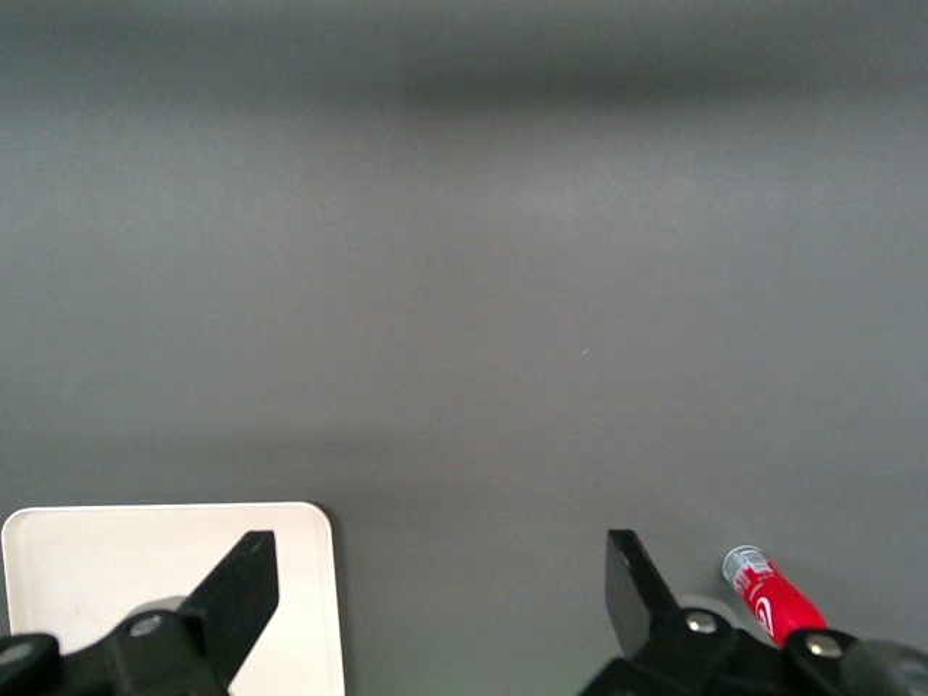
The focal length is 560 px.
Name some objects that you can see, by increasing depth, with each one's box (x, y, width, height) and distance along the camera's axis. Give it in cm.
- red soda can: [722, 545, 106, 103]; 52.2 cm
- white tray: [1, 503, 344, 193]; 63.7 cm

